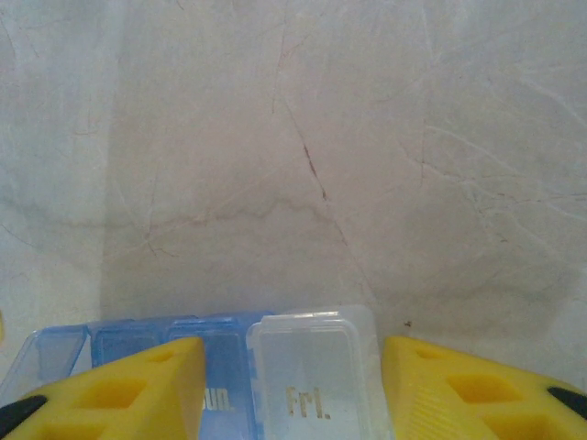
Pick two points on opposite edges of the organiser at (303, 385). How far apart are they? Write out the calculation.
Real size: about 3.2 cm
Edge pixels: (257, 387), (379, 371)
Size in the image = sqrt((379 - 257)^2 + (387 - 371)^2) = 123 px
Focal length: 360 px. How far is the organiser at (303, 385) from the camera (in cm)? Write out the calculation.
Depth = focal length * real size / size in the image = 360 * 3.2 / 123 = 9.4 cm
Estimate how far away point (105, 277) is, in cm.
14.2
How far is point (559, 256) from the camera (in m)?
0.08
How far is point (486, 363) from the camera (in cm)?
7.3
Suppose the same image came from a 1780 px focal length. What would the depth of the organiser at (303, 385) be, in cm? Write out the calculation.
Depth = focal length * real size / size in the image = 1780 * 3.2 / 123 = 46.3 cm
